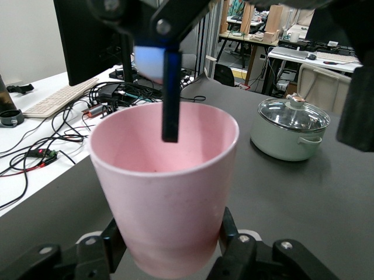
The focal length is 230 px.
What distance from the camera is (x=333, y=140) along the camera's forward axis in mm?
930

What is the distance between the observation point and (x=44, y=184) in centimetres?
64.0

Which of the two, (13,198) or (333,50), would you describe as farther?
(333,50)

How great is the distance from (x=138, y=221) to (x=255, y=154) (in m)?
0.76

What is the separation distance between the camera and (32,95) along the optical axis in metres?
1.05

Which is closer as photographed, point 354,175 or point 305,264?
point 305,264

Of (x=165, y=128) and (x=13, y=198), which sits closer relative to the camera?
(x=165, y=128)

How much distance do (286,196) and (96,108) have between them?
793mm

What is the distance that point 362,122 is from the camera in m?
0.11

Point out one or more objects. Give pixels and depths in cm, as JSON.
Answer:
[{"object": "cup", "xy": [167, 192], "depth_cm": 8.3}]

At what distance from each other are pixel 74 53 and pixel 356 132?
89.7cm

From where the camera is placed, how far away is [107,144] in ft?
0.40

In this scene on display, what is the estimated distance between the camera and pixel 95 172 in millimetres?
679

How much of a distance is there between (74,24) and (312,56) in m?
2.03

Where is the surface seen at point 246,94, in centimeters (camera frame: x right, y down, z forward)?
(31.9, -26.3, 124.5)

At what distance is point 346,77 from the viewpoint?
1.26m

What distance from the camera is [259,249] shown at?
0.356 ft

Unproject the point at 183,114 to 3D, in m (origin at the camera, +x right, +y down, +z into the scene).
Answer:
(-0.003, -0.018, 0.139)
